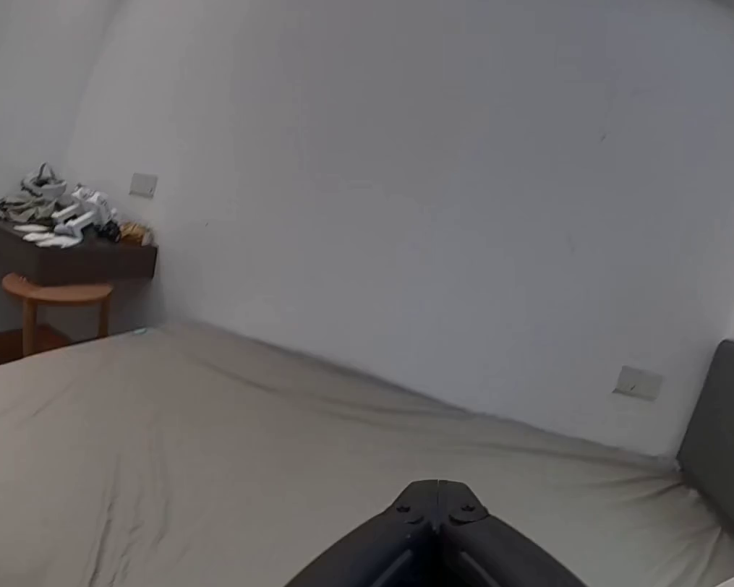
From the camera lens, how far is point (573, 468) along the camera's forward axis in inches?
40.72

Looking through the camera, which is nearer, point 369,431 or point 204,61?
point 369,431

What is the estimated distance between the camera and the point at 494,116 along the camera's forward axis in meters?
1.278

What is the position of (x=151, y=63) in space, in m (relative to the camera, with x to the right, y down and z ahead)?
(-1.115, -1.127, 1.686)

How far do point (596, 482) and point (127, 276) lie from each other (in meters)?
1.884

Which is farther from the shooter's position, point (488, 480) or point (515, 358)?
point (515, 358)

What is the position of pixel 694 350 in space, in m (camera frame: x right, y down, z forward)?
(1.149, 0.195, 1.120)

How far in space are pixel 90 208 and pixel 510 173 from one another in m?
1.600

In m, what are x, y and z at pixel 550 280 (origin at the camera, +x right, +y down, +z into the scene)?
(0.607, -0.049, 1.266)

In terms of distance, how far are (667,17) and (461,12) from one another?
2.668ft

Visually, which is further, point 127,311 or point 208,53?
point 127,311

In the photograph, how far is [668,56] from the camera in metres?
1.062

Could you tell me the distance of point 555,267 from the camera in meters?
1.259

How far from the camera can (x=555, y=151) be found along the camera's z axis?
1228 mm

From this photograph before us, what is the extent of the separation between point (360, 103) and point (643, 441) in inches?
64.16

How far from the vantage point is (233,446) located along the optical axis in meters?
0.860

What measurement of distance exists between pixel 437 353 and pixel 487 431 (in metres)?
0.324

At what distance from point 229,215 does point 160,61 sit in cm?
94.8

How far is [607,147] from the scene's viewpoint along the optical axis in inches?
46.14

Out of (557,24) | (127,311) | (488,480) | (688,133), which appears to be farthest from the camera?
(127,311)

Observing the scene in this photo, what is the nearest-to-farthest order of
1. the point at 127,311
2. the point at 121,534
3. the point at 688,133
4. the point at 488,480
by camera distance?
the point at 121,534 → the point at 488,480 → the point at 688,133 → the point at 127,311

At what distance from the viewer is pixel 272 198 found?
5.032ft

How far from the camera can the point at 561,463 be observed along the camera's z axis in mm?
1060
